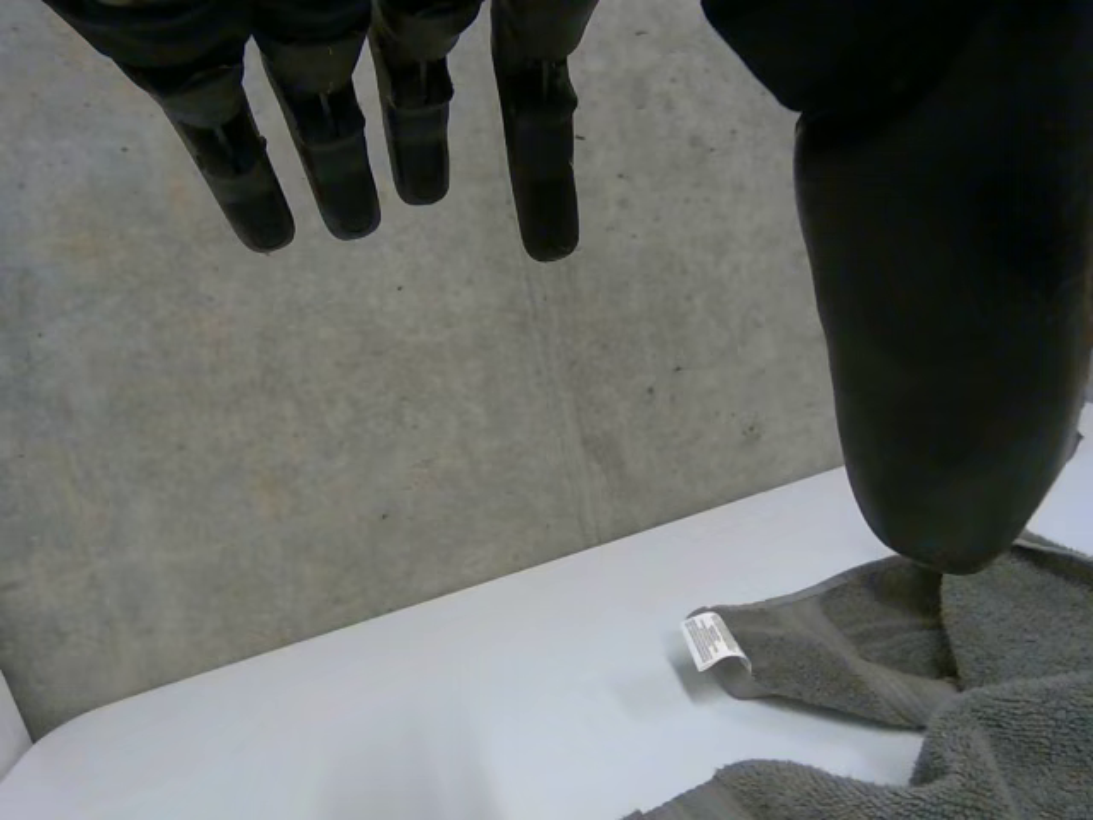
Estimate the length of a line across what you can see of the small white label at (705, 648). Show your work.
Physical size ≈ 2.9 cm
Endpoints: (692, 654), (731, 637)
Size in pixels = √((731 - 692)² + (654 - 637)²) = 43 px
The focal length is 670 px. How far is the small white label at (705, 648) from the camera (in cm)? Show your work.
Depth = focal length × physical size / size in pixels = 670 × 2.9 / 43 = 45.2 cm
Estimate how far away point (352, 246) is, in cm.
63.3
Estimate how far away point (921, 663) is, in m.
0.425
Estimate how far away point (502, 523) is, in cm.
71.0
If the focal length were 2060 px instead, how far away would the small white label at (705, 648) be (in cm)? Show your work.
Depth = focal length × physical size / size in pixels = 2060 × 2.9 / 43 = 138.9 cm
